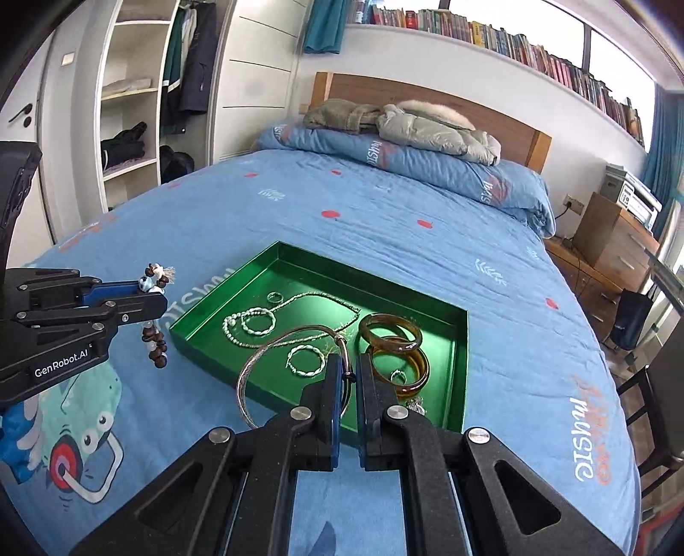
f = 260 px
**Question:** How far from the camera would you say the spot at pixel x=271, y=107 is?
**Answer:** 1.432 meters

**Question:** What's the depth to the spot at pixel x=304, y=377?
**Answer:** 0.256 meters

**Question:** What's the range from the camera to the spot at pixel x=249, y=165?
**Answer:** 0.870 meters

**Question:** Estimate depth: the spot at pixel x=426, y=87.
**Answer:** 1.217 meters

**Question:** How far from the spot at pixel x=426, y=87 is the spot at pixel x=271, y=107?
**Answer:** 1.036 meters

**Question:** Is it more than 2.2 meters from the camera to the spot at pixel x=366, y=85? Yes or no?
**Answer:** No

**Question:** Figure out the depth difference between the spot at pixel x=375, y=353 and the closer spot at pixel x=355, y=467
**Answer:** 0.106 meters

